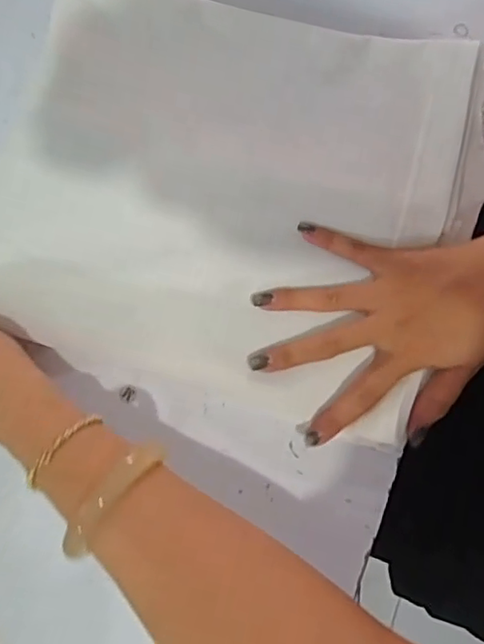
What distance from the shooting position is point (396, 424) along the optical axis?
13.44 inches

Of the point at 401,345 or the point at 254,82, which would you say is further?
the point at 254,82

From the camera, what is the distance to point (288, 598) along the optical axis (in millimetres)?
282

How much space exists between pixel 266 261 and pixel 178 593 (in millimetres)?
198

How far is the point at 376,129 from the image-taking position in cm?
36.3

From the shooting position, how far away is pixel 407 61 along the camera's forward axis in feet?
1.195

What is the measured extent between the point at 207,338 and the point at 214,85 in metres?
0.185

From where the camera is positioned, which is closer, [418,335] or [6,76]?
[418,335]

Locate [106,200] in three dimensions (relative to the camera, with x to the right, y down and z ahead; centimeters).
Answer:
(-9.1, -8.6, 37.0)

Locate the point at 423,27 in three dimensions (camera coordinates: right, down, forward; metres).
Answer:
(0.145, -0.235, 0.395)

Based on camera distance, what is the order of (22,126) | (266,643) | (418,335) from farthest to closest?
(22,126)
(418,335)
(266,643)

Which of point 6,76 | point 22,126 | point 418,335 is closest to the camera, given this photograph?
point 418,335

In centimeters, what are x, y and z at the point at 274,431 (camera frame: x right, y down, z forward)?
(2.4, 6.9, 37.7)

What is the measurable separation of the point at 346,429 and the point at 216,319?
0.111 meters

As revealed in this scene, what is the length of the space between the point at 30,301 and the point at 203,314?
116mm

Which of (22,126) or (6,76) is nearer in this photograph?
(22,126)

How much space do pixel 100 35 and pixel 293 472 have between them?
0.337m

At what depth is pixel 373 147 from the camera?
36.0cm

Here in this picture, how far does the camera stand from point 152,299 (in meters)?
0.374

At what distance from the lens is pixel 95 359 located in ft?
1.259

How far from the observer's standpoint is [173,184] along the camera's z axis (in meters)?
0.367

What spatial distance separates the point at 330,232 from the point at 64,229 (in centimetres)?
18.1

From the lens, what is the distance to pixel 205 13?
386 millimetres
